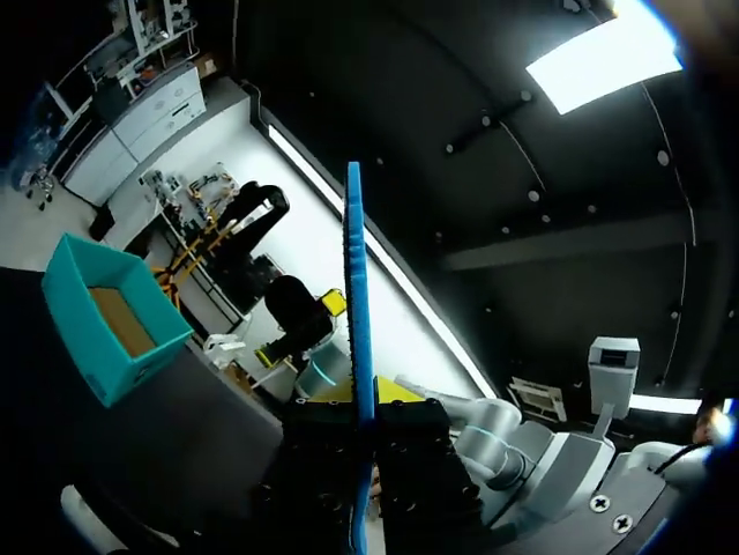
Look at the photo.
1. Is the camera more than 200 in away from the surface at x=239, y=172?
No
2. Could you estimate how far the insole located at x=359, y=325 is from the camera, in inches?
3.3 in
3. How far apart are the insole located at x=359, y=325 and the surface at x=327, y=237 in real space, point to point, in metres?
3.273 m
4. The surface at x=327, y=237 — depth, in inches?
127.9 in
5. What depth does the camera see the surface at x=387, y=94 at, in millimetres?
2073 mm
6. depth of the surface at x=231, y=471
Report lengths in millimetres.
374 mm
